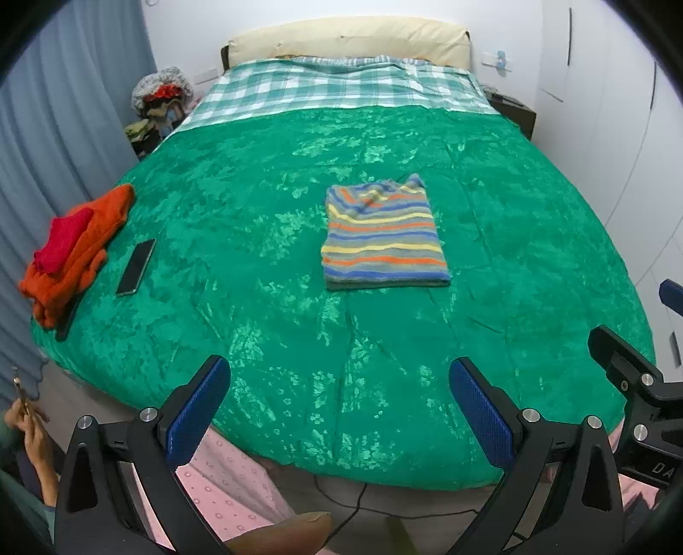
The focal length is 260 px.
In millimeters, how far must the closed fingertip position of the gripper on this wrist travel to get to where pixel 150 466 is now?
101

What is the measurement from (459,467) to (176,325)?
45.4 centimetres

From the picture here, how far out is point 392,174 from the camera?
567 mm

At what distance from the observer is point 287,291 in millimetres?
394

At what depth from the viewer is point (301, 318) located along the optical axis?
1.192ft

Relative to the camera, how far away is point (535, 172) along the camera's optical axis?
55.2cm

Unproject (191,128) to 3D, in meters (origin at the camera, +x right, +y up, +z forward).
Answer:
(-0.833, 0.880, 1.148)

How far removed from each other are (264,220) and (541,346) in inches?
21.11

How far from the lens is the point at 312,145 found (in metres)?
0.72

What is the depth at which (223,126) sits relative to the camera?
1045 millimetres

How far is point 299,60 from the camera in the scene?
122.9 centimetres

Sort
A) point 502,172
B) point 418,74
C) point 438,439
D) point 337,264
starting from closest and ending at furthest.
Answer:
point 438,439, point 337,264, point 502,172, point 418,74

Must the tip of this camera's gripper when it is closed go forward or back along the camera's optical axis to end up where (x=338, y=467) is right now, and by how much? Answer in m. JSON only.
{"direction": "forward", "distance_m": 0.117}

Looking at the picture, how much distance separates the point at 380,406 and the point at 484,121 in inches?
44.71

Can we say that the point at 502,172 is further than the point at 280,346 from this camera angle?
Yes

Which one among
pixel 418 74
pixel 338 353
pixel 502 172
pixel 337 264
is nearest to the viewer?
pixel 338 353

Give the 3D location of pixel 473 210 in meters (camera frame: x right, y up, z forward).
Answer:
(0.271, 0.146, 0.468)

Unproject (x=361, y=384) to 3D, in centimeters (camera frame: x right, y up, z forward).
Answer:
(2.8, -12.0, 30.0)

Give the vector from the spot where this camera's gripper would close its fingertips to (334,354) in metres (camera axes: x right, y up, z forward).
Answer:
(-0.004, -0.056, 0.195)

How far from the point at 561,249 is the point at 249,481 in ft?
2.15

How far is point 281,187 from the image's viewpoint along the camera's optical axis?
0.58m

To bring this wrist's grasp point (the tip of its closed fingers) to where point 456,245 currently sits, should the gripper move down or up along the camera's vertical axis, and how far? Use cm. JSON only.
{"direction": "up", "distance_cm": 10.0}

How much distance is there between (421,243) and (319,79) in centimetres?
138.7

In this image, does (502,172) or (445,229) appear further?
(502,172)

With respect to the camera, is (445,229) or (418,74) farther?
(418,74)

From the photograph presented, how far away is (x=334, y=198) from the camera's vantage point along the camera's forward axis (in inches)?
19.56
